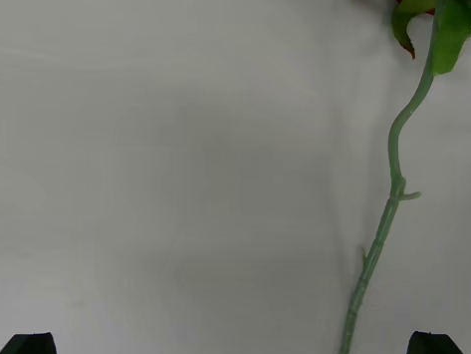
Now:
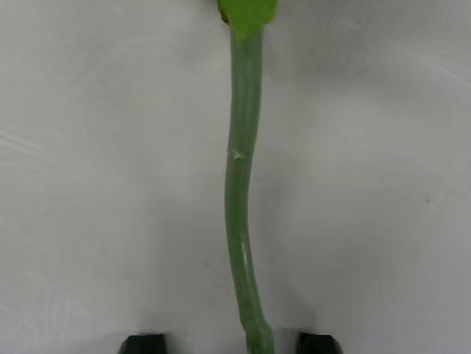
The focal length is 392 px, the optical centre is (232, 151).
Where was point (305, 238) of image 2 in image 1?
[399, 141]
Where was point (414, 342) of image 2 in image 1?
[436, 191]
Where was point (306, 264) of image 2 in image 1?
[397, 153]
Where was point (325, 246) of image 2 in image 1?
[407, 145]
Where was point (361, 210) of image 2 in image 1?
[428, 129]
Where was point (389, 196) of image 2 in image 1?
[441, 123]
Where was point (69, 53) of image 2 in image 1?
[310, 44]
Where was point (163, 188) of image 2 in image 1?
[341, 114]
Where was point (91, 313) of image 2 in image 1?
[293, 173]
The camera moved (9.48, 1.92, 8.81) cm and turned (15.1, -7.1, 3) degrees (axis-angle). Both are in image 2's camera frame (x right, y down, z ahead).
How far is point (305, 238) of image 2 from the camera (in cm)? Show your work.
In image 1: (399, 141)
Lens distortion: small
With the camera's turn undone = (399, 141) rotated by (-15.1, 7.1, -3) degrees = (468, 238)
Parallax in x = 468 - 305 = 163 px
Pixels from centre = 468 - 232 = 236 px
Depth = (focal length · move right - pixels from centre · move ahead) / parallax = (392 · 9.48 - 236 · 8.81) / 163 = (3716.16 - 2079.16) / 163 = 1637 / 163 = 10.0 cm
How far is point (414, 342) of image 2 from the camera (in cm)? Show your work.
In image 1: (436, 191)
Lens distortion: small
With the camera's turn undone = (436, 191) rotated by (-15.1, 7.1, -3) degrees = (524, 295)
Parallax in x = 524 - 414 = 110 px
Pixels from centre = 524 - 232 = 292 px
Depth = (focal length · move right - pixels from centre · move ahead) / parallax = (392 · 9.48 - 292 · 8.81) / 110 = (3716.16 - 2572.52) / 110 = 1143.64 / 110 = 10.4 cm
